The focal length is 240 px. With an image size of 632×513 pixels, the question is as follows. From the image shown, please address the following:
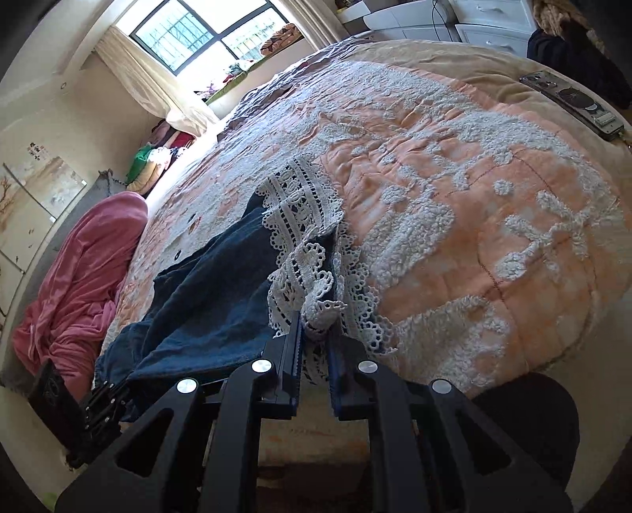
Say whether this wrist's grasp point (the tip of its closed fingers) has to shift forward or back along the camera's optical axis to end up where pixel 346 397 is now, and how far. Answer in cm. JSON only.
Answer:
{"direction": "back", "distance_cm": 6.2}

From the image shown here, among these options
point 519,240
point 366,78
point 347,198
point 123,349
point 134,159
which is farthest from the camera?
point 134,159

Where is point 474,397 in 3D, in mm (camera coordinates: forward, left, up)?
(93, -86, -74)

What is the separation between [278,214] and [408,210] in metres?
0.106

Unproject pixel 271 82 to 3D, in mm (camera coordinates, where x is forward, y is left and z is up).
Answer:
(1191, 262, 1093)

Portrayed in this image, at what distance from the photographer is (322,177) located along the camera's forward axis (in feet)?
0.667

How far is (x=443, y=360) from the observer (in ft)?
0.357

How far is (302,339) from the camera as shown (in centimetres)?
10.2

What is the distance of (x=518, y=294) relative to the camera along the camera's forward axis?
9.7 centimetres

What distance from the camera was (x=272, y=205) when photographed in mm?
226

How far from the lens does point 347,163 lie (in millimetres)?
248

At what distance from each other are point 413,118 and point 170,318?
1.198 ft

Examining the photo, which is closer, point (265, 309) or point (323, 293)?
point (323, 293)

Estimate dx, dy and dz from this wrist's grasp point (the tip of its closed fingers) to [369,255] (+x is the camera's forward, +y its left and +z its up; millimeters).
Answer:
(29, -36, 39)

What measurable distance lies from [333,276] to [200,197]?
52.0cm

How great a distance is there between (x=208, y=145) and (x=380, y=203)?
1.135 m

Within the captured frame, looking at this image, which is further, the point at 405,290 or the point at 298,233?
the point at 298,233

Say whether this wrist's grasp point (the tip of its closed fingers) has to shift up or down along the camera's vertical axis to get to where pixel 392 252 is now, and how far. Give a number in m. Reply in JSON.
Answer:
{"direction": "up", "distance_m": 0.041}

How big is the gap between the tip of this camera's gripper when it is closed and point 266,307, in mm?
56

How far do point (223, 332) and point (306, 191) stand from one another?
0.447 feet

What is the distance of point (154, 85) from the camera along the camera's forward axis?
172.4 cm

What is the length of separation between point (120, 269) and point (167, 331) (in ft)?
2.791

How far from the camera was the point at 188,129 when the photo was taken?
7.105 ft

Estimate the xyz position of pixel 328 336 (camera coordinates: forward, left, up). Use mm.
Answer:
(100, -6, -33)

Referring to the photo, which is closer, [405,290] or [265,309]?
[405,290]

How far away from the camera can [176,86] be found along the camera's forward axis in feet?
6.130

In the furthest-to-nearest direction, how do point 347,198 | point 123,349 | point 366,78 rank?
point 366,78 > point 123,349 > point 347,198
